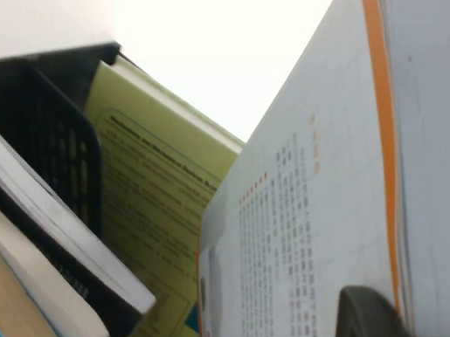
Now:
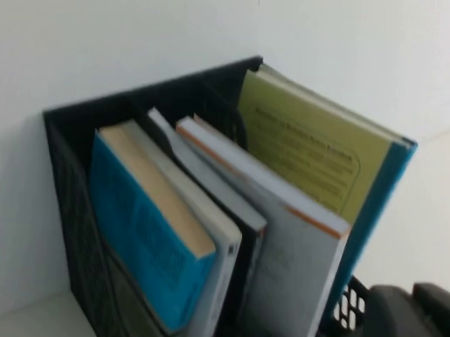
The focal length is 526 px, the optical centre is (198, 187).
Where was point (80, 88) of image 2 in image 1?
out of view
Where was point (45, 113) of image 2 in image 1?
out of view
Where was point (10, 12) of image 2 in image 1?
out of view
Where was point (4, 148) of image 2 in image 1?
out of view
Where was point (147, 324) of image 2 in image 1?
out of view
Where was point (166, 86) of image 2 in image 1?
out of view
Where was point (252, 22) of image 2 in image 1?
out of view
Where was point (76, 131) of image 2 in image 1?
out of view
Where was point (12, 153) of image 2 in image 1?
out of view
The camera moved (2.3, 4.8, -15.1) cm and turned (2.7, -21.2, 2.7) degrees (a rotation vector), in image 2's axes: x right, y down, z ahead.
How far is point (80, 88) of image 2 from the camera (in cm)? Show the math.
Match in image 1: out of view, so can't triangulate
Depth by eye ≈ 49.8 cm
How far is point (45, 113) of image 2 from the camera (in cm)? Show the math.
Match in image 1: out of view, so can't triangulate
Depth by eye ≈ 49.0 cm
